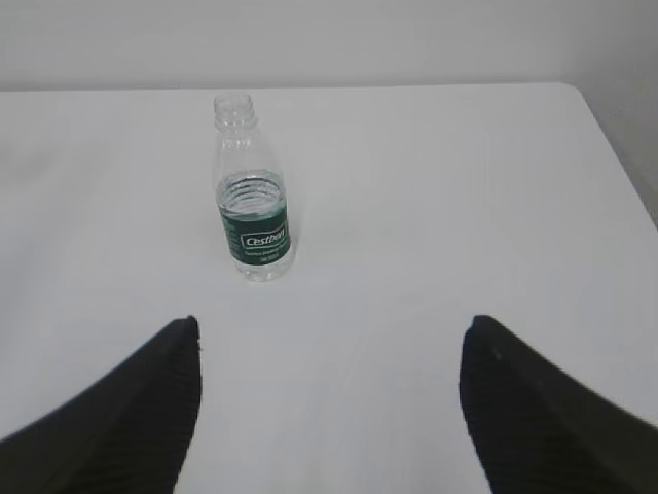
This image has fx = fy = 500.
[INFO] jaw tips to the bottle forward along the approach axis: 0.29 m
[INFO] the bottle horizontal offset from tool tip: left 0.06 m
